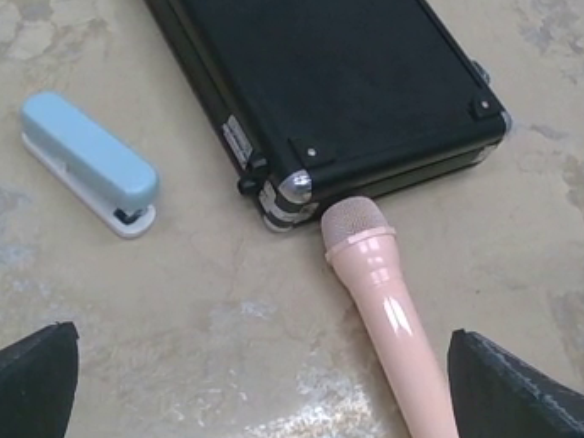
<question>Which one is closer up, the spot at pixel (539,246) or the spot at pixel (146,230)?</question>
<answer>Between the spot at pixel (539,246) and the spot at pixel (146,230), the one more in the foreground is the spot at pixel (146,230).</answer>
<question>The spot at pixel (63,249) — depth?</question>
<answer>In camera coordinates, the spot at pixel (63,249) has a depth of 408mm.</answer>
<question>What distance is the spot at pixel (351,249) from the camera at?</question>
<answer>In this image, the depth of the spot at pixel (351,249) is roughly 424mm.</answer>
